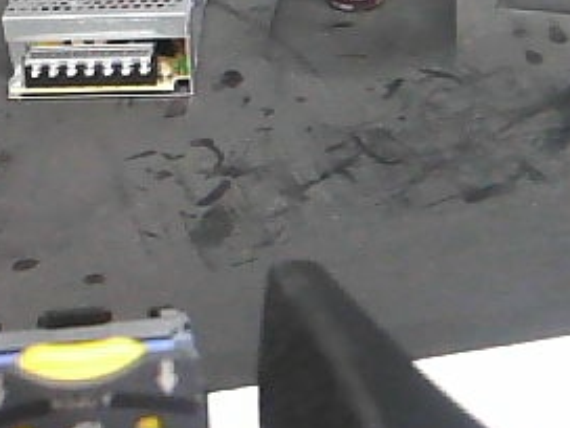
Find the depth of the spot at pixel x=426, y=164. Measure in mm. about 471 millimeters
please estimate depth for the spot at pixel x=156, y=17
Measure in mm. about 502 millimeters
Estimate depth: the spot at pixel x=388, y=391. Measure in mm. about 91 millimeters
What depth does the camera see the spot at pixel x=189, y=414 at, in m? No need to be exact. about 0.11 meters
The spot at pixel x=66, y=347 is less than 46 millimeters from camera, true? no
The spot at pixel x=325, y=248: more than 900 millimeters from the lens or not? no
